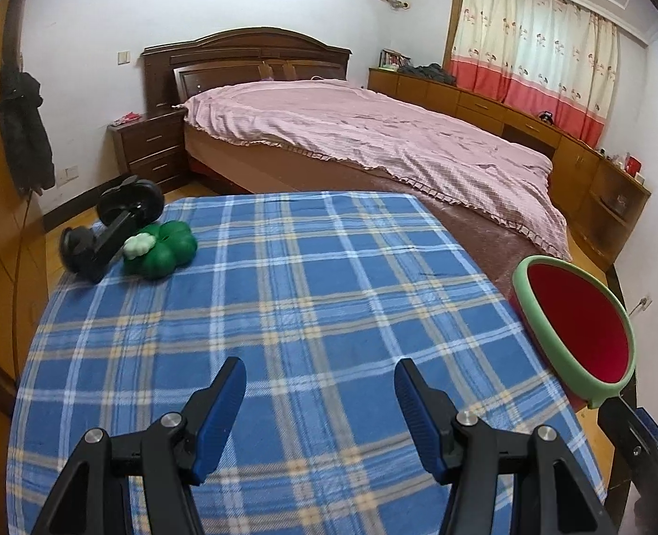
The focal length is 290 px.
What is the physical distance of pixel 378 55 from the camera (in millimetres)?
2880

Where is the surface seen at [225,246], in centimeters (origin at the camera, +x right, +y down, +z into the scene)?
(-12.6, -2.7, 33.6)

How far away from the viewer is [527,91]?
209.9 centimetres

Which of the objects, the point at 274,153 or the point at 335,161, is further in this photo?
the point at 274,153

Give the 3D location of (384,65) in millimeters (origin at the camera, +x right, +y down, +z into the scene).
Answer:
(694, -2520, 2904)

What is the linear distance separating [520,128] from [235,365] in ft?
10.48

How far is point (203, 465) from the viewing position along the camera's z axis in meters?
0.06

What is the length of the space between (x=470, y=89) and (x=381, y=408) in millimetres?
3376

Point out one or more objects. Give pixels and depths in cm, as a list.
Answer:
- pink-covered bed (364,131): 103.3 cm
- black roller (110,231): 27.4 cm
- blue plaid table (280,282): 29.7 cm
- green clover-shaped toy (163,254): 27.8 cm

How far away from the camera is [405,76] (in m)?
2.70

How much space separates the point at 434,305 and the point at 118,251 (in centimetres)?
39.6

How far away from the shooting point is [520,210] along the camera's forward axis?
0.66 meters

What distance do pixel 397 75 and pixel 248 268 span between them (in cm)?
344.1

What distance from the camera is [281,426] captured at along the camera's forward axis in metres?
0.18

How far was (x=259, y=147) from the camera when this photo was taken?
1123 mm

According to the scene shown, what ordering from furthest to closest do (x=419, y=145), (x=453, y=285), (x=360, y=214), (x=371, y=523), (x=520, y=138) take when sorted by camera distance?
(x=520, y=138) → (x=419, y=145) → (x=360, y=214) → (x=453, y=285) → (x=371, y=523)

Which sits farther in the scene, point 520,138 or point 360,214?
point 520,138

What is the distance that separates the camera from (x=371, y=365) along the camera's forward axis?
0.23 meters
